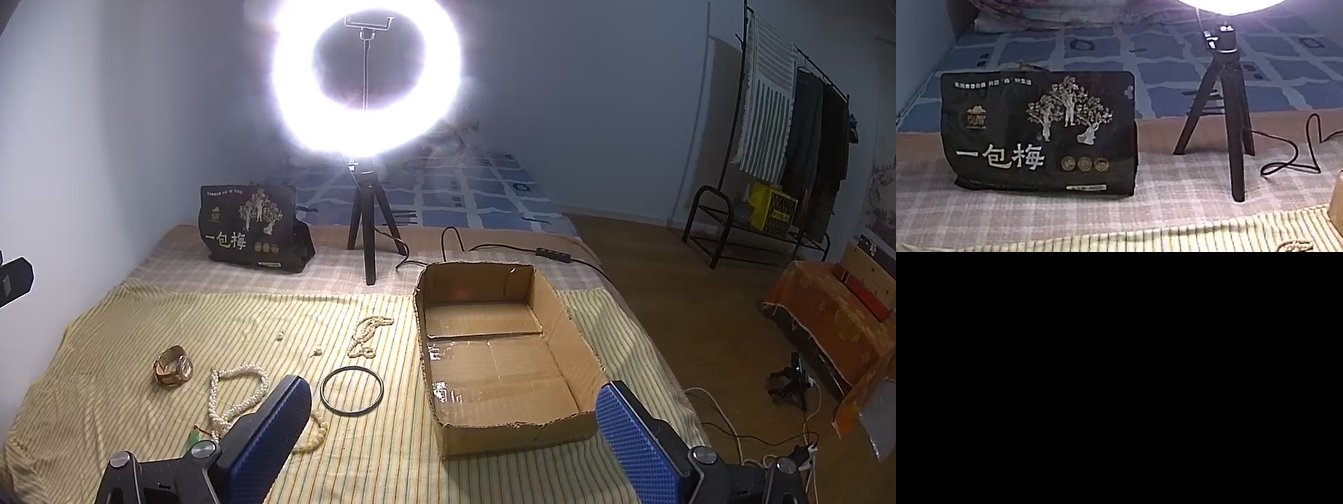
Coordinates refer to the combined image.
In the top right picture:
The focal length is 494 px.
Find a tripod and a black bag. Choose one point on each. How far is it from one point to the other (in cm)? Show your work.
Tripod: pixel (1231, 92), depth ~ 57.1 cm
Black bag: pixel (1040, 142), depth ~ 57.6 cm
Gap across the image ~ 23.4 cm
Depth gap = 57.6 - 57.1 = 0.5 cm
Distance = sqrt(gap across the image**2 + depth gap**2) = sqrt(23.4**2 + 0.5**2) = 23.4 cm
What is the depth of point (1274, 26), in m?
1.316
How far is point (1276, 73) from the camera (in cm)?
98.8
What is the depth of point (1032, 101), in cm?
56.8
